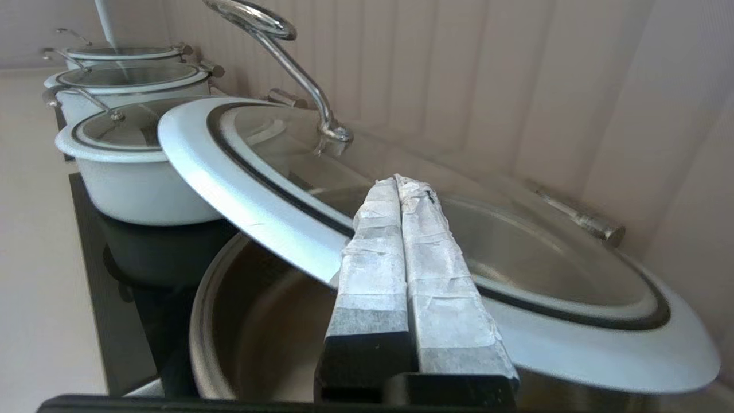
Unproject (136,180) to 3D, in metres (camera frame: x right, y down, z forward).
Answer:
(-0.311, -0.033, 0.497)

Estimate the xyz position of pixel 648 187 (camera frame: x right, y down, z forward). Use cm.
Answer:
(24.6, -1.6, 32.6)

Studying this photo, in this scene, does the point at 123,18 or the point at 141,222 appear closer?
the point at 141,222

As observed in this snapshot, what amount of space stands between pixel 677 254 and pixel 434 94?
0.313 m

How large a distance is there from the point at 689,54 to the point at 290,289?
1.296ft

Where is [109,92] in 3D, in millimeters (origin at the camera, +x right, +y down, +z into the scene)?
(-539, -235, 771)

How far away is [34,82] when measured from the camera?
1237 millimetres

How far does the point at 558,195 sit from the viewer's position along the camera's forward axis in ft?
1.290

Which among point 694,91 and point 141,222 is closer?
point 694,91

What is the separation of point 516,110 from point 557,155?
0.066 metres

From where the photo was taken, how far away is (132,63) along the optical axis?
101.8 centimetres

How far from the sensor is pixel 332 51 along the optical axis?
0.646 m

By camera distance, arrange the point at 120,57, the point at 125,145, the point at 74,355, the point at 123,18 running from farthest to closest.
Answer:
the point at 123,18 → the point at 120,57 → the point at 125,145 → the point at 74,355

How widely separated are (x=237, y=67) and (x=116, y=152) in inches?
23.93

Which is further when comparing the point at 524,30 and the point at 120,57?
the point at 120,57

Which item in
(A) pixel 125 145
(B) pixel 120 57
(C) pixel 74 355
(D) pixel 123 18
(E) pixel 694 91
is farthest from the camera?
(D) pixel 123 18

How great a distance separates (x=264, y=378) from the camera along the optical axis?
0.309 m

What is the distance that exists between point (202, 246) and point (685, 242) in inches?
21.31

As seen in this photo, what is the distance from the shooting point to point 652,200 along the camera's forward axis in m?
0.326

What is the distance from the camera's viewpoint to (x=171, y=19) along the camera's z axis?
4.577ft

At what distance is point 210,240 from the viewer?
52.9 centimetres

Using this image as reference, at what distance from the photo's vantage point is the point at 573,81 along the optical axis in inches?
13.82

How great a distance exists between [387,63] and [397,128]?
9.4 centimetres
